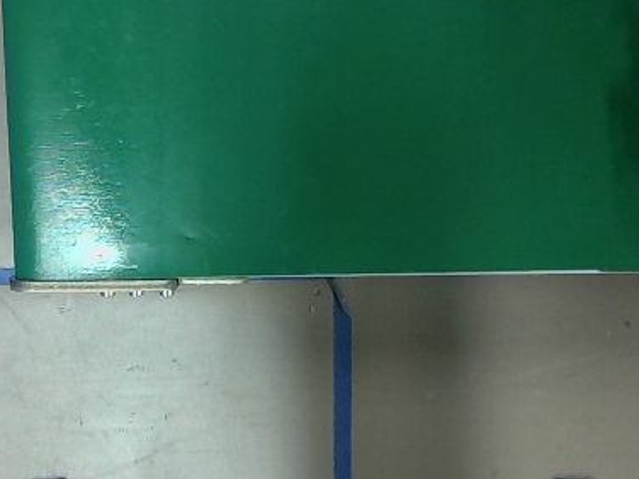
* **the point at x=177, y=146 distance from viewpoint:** 36 centimeters.
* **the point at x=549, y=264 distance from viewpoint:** 38 centimeters.
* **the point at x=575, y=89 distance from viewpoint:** 38 centimeters.
